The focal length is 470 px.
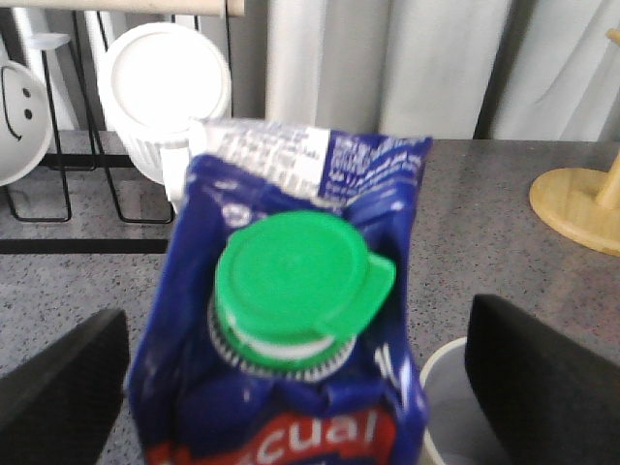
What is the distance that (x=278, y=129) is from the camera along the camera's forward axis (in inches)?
4.59

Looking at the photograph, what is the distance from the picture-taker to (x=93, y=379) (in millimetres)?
84

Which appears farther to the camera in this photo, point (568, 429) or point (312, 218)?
point (312, 218)

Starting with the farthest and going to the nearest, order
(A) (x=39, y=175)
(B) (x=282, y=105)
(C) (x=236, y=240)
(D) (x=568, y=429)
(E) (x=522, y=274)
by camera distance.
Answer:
(B) (x=282, y=105) → (A) (x=39, y=175) → (E) (x=522, y=274) → (C) (x=236, y=240) → (D) (x=568, y=429)

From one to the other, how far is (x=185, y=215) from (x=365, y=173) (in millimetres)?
41

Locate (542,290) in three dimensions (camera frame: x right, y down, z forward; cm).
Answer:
(17.7, 6.1, 36.7)

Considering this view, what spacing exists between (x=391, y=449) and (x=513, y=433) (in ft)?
0.071

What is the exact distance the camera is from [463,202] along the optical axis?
463mm

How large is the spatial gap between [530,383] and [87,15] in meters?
0.461

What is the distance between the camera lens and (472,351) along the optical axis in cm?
9.9

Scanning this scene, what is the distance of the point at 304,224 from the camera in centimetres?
10.2

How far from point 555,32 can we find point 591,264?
25.3cm

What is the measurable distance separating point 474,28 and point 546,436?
0.475m

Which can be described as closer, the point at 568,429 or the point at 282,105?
the point at 568,429

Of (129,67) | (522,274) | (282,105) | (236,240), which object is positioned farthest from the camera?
(282,105)

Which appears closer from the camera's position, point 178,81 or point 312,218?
point 312,218

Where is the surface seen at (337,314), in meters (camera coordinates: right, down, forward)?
(0.005, 0.019, 0.088)

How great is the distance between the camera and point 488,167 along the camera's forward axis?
20.40 inches

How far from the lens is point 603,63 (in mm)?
503

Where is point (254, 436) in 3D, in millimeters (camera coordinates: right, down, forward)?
(-10, 39, 84)

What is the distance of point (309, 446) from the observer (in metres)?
0.085

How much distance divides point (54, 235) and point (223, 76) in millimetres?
219

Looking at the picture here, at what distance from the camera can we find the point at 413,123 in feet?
1.804
